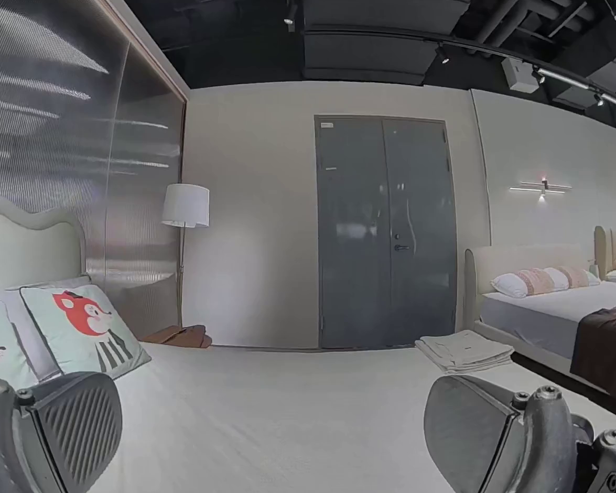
[INFO] further back: the point at (455, 159) or the point at (223, 452): the point at (455, 159)
[INFO] camera proximity the point at (215, 482) vs the point at (255, 2): the point at (215, 482)
[INFO] measured depth of the point at (173, 318): 245.8 cm
[INFO] distance from the point at (223, 452) to the point at (31, 163): 140.3 cm
[INFO] distance camera to the point at (80, 68): 117.1 cm
[INFO] the point at (31, 163) distance from lens: 91.2 cm
[INFO] the point at (215, 482) ↔ the point at (455, 159) distance: 331.4 cm
